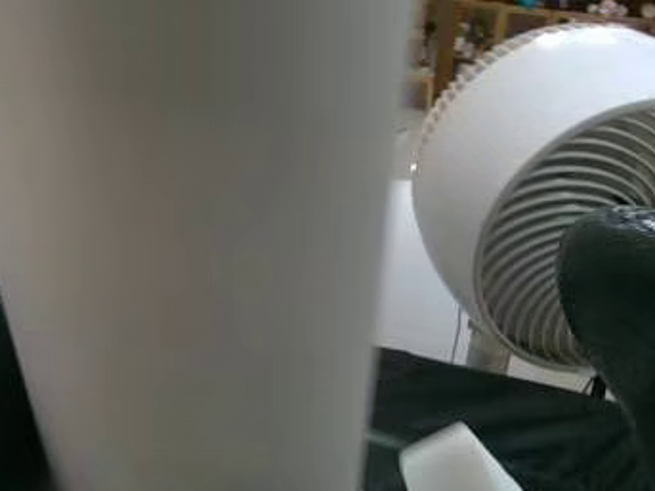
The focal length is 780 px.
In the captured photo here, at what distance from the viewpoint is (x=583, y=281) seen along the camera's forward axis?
3.84 inches

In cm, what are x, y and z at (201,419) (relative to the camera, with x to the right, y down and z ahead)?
(-1.0, 1.3, 6.0)

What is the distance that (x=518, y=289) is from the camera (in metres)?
0.655

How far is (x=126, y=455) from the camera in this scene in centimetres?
6.3

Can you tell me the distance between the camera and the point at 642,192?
633mm

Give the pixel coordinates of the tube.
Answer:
(195, 216)

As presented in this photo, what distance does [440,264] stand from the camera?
68.1 centimetres

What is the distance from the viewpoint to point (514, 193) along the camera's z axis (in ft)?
2.044

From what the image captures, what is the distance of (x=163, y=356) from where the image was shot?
0.058m

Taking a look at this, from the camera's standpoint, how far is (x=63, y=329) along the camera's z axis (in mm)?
59

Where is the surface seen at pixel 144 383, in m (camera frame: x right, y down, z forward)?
(-0.014, 0.011, 0.059)
